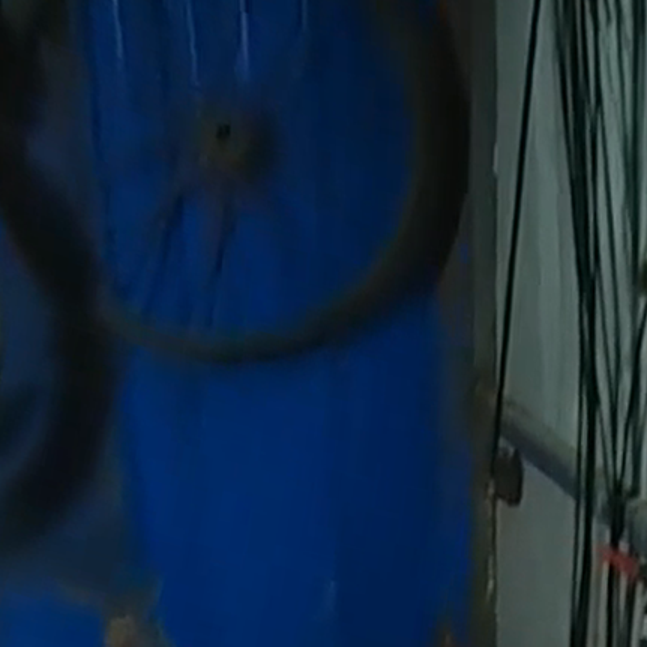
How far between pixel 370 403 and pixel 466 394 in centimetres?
16.8

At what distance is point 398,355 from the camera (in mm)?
1873

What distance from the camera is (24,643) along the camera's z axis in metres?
1.853

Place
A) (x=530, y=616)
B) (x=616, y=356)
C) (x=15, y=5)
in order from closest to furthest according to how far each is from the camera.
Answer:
1. (x=616, y=356)
2. (x=15, y=5)
3. (x=530, y=616)

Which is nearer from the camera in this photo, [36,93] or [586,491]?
[586,491]

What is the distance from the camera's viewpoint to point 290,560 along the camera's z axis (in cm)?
189.4

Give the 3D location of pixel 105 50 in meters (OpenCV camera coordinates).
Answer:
(-0.306, -0.384, 1.691)

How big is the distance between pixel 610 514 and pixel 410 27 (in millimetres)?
806

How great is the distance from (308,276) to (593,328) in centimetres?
57.8

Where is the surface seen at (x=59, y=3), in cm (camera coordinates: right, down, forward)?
(-36.2, -43.9, 165.9)

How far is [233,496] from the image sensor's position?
1877 millimetres

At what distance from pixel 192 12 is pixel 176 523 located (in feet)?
2.614

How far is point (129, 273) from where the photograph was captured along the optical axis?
69.67 inches

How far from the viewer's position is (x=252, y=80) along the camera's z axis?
5.765ft

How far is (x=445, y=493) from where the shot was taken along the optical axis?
1.944 m

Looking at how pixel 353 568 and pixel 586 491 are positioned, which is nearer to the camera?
pixel 586 491

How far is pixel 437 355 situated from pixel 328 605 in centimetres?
46.0

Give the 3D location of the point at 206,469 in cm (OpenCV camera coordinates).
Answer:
(-18.9, 23.7, 186.9)

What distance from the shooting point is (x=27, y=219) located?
66.87 inches

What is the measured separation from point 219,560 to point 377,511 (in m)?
0.275

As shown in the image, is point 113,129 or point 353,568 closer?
point 113,129

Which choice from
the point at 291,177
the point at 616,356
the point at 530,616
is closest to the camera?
the point at 616,356

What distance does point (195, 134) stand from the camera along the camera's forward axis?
1.745 m
